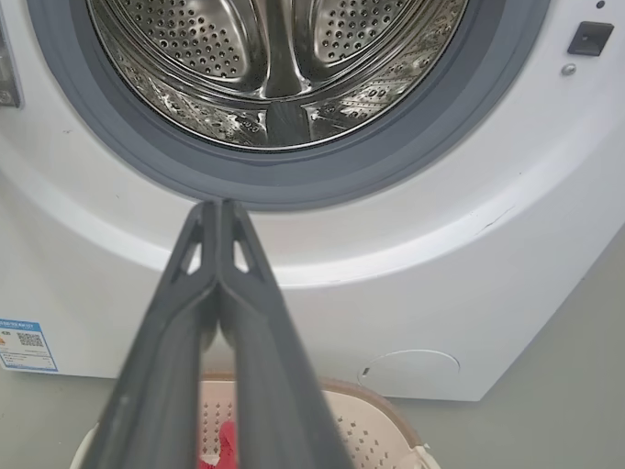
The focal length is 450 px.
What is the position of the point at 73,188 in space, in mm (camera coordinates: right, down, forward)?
(-207, -38, 364)

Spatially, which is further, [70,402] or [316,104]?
[316,104]

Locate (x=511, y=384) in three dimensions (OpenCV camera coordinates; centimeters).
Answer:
(26.6, 20.2, 69.2)

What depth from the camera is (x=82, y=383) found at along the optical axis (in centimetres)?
56.4

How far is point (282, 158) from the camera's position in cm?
43.5

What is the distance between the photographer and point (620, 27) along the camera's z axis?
0.316 m

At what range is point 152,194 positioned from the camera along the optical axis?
37.8 cm

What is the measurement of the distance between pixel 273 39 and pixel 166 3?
170 mm

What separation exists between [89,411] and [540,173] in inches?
21.58

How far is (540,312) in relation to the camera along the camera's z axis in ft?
1.645

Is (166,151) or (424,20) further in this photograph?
(424,20)

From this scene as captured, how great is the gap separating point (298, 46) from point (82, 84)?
1.461 feet

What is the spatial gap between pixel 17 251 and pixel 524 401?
652 mm

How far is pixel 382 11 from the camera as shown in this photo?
0.674 meters

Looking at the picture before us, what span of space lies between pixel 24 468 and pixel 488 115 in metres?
0.593

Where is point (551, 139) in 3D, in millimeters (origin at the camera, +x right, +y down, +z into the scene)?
(179, -74, 372)

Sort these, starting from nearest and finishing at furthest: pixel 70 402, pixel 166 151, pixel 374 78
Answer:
1. pixel 166 151
2. pixel 70 402
3. pixel 374 78

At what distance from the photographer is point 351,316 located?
1.577ft

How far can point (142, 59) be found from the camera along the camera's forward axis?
2.117 ft

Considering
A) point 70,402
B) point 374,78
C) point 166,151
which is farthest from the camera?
point 374,78

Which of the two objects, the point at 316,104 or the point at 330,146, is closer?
the point at 330,146

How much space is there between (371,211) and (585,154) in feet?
0.530

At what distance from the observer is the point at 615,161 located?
370mm
